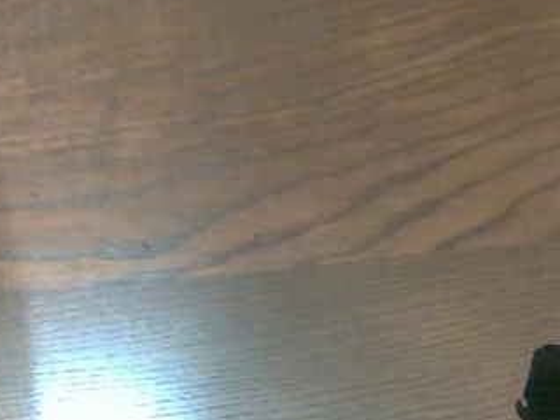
- Depth to the surface at (375, 21), please. (Unit: cm) Roughly is fine. Tell me briefly.
- That's 32 centimeters.
- The surface at (35, 161) closer than 16 centimeters to the lens? Answer yes or no.
- No.
- What's the camera depth reading for the surface at (454, 142) in cm? Roughly is fine. Tell me briefly.
- Estimated at 32 centimeters.
- Estimate how far the surface at (454, 142) lies from the surface at (35, 161) in the physical scene. (Unit: cm) Roughly is fine. Tell me briefly.
- Just about 23 centimeters.
- Depth of the surface at (58, 240) from the viewer in cm? Roughly is fine. Tell me briefly.
- It's roughly 31 centimeters from the lens.
